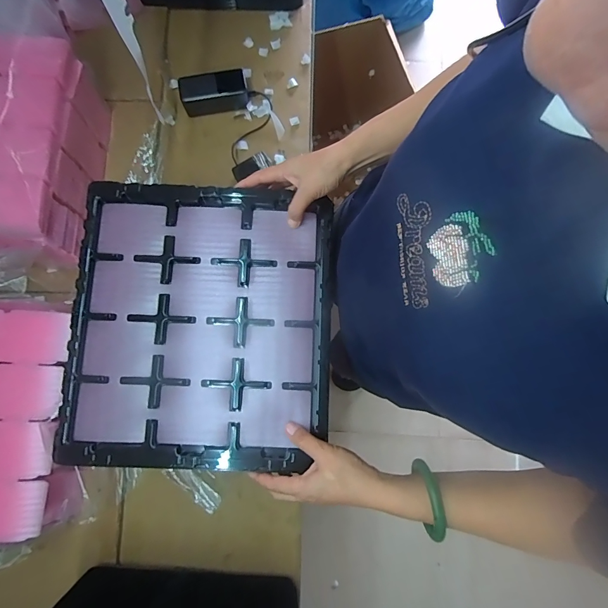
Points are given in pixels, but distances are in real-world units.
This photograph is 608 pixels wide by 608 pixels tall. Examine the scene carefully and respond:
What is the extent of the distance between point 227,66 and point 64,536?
0.909 metres

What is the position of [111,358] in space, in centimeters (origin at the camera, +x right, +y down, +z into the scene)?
(-24.6, 7.0, 46.6)

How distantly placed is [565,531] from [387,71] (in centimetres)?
131.8

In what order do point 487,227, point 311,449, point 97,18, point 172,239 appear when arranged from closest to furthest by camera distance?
point 487,227 < point 311,449 < point 172,239 < point 97,18

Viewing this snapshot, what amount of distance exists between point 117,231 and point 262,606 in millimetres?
559

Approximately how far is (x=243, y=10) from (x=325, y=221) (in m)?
0.573

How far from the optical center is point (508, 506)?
0.350m

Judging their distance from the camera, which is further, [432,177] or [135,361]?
[135,361]

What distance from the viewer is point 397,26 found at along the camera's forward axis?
4.616 ft

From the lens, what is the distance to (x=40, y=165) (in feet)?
1.723

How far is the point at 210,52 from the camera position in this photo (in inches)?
29.56

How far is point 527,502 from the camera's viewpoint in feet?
1.146

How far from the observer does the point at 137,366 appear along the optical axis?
466 millimetres

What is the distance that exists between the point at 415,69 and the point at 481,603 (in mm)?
2115

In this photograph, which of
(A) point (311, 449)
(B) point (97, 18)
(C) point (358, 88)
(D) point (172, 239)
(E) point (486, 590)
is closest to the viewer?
(A) point (311, 449)

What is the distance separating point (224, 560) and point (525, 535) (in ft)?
1.546

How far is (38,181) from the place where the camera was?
0.531 metres

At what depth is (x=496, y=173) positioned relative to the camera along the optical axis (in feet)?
0.762

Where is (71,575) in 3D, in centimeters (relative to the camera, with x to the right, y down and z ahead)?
(-35.4, 41.3, 55.4)

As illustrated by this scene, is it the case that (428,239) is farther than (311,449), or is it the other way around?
(311,449)

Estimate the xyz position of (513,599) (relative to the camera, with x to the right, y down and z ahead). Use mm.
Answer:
(777, 1094, 1347)

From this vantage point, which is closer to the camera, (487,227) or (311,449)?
(487,227)

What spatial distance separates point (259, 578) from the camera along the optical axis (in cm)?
57.4
